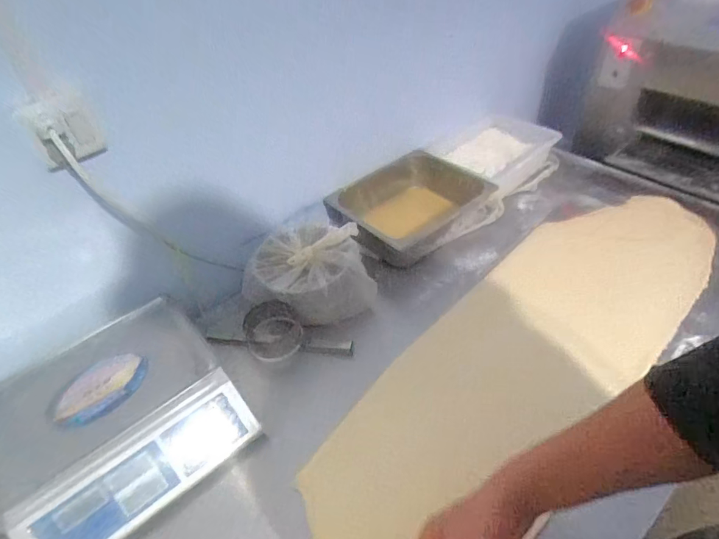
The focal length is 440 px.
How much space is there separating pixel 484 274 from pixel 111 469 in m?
0.753

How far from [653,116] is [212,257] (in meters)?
1.158

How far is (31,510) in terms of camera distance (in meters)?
0.584

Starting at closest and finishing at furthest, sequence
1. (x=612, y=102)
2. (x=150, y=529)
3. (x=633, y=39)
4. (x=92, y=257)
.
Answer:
(x=150, y=529) < (x=92, y=257) < (x=633, y=39) < (x=612, y=102)

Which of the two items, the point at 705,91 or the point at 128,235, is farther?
the point at 705,91

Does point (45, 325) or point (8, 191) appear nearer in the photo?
point (8, 191)

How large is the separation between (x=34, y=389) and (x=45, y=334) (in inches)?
3.97

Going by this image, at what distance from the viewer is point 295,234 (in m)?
0.923

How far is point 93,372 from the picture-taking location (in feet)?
2.395

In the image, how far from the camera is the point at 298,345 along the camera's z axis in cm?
83.7

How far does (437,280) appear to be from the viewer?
37.46 inches

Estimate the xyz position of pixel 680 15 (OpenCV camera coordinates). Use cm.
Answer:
(73.4, -58.0, 101.2)

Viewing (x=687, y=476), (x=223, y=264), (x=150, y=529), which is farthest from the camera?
(x=223, y=264)

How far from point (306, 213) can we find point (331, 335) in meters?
0.296

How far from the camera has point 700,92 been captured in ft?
3.561

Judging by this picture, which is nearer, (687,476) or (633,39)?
(687,476)

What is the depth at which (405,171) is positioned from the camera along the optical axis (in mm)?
1149

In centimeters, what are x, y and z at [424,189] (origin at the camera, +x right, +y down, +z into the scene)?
(17.0, -21.0, 116.3)

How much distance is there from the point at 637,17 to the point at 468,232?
2.059 ft

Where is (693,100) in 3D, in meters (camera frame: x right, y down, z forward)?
(0.828, -0.418, 1.099)

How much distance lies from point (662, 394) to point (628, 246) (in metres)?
0.672

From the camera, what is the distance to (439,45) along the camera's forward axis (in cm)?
85.6

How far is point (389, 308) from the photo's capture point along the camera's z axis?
0.921 meters
